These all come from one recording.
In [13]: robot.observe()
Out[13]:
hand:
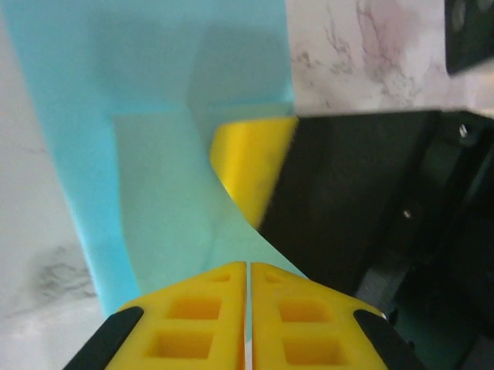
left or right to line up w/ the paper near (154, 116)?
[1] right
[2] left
2

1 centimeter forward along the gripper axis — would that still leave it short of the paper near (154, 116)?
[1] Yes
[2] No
1

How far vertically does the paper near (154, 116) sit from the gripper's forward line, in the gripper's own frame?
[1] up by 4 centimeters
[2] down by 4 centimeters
1

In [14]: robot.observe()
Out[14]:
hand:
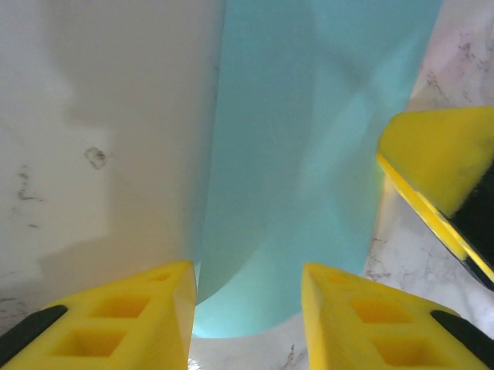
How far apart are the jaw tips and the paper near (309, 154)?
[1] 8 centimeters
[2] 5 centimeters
2

